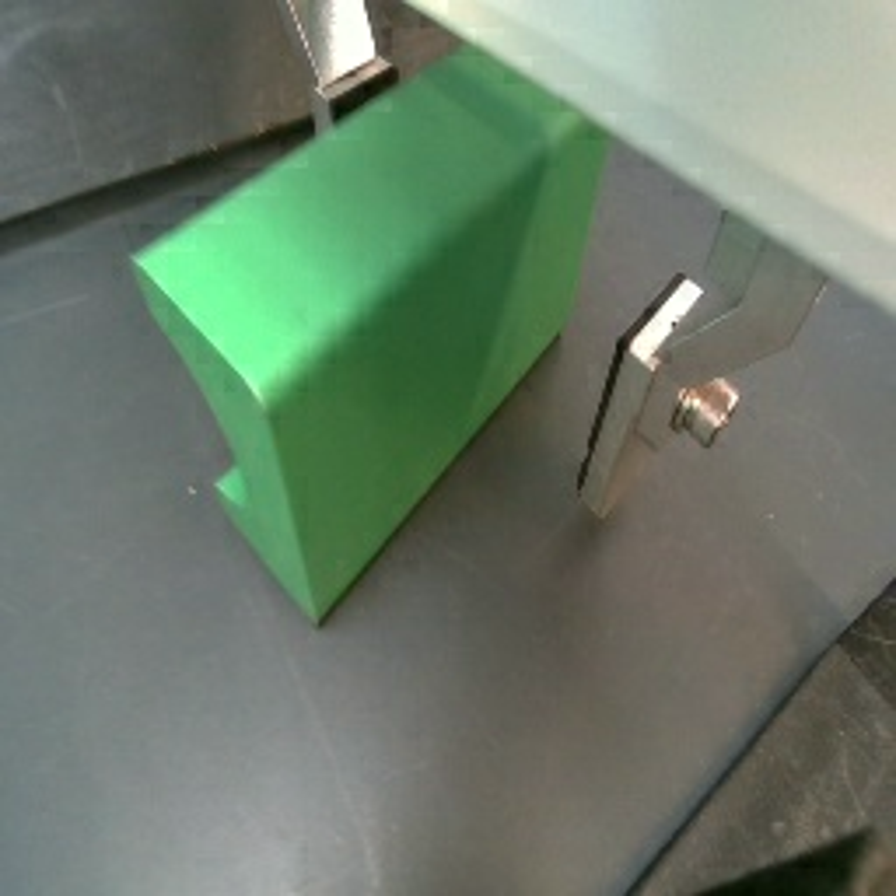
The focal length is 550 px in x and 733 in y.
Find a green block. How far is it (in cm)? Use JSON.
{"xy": [351, 316], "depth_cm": 8.6}
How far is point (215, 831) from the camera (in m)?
0.104
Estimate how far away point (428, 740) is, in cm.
11.3
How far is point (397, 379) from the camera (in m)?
0.103
